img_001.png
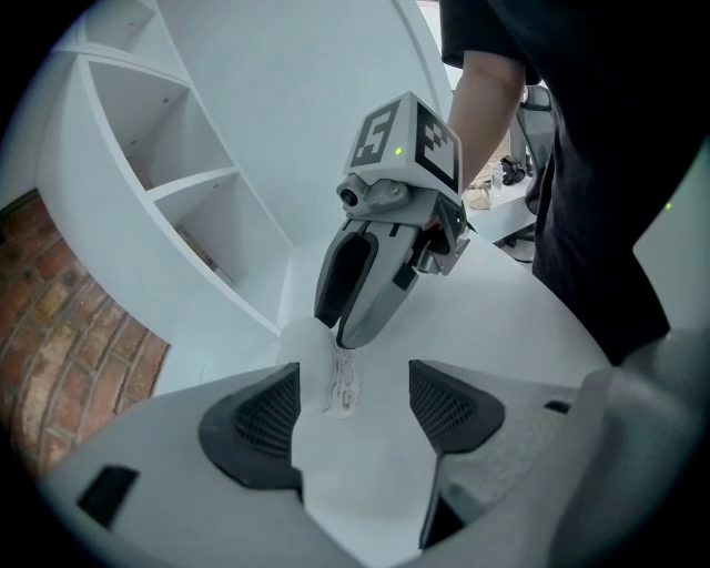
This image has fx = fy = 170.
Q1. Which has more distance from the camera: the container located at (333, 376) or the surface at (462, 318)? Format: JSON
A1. {"answer": "surface at (462, 318)"}

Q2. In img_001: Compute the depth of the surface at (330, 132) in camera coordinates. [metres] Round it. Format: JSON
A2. {"answer_m": 0.32}

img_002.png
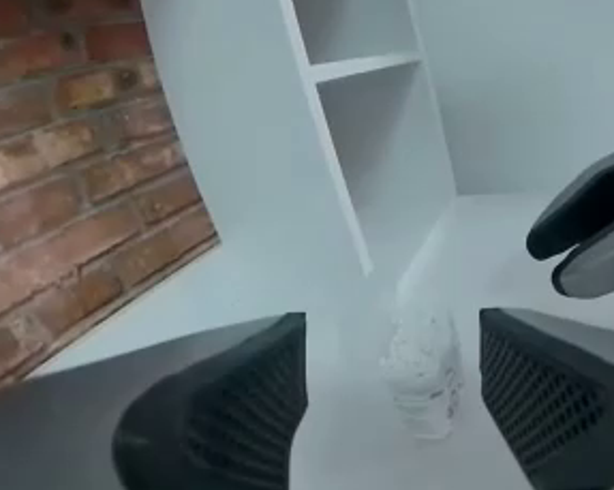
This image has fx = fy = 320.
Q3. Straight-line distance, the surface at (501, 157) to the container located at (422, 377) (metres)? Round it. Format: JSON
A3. {"answer_m": 0.70}

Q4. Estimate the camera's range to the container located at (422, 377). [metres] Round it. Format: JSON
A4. {"answer_m": 0.18}

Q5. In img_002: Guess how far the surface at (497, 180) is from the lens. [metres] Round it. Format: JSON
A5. {"answer_m": 0.71}

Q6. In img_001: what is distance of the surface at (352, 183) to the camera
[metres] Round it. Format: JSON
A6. {"answer_m": 0.13}

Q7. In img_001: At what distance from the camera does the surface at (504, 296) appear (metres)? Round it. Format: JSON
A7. {"answer_m": 0.16}

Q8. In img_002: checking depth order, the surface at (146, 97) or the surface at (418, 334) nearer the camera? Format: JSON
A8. {"answer": "surface at (418, 334)"}

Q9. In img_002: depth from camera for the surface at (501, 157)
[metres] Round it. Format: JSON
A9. {"answer_m": 0.67}

